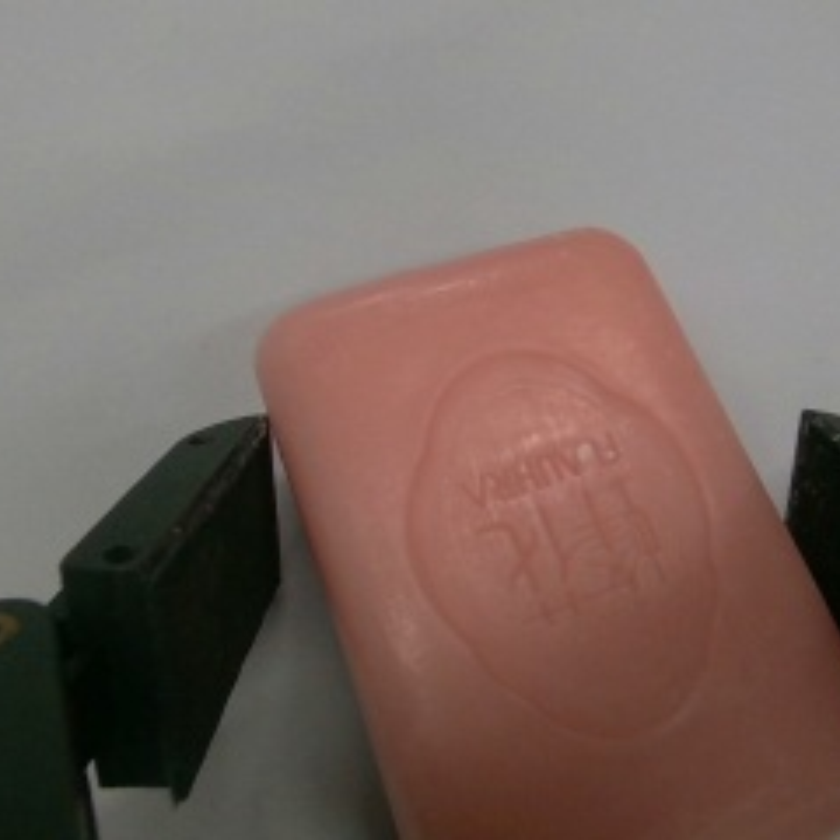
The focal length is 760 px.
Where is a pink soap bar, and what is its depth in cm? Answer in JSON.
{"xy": [614, 691], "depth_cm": 7.8}
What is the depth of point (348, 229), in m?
0.128
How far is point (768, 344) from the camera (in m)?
0.124
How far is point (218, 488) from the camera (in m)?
0.076
